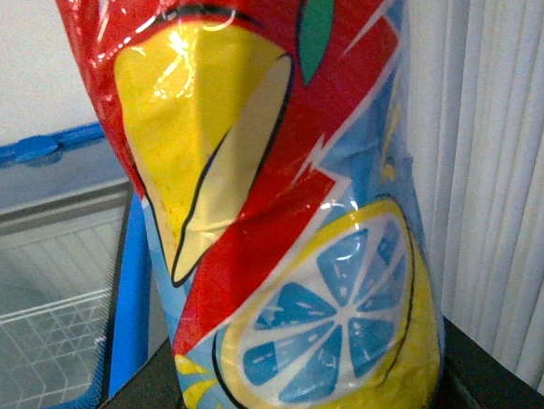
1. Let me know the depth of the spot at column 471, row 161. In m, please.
0.475
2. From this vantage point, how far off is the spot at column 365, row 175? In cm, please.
6.2
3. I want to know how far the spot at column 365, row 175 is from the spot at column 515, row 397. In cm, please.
4.4
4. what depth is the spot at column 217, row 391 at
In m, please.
0.064
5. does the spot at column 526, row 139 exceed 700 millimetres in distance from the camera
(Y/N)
N
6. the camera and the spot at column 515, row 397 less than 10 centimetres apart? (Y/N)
Y
